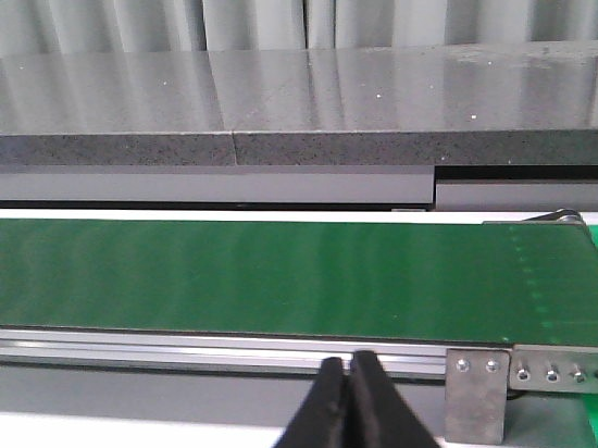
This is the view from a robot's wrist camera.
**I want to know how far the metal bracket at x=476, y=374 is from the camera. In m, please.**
Its depth is about 0.285 m.

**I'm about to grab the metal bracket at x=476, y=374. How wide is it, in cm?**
3.2 cm, roughly.

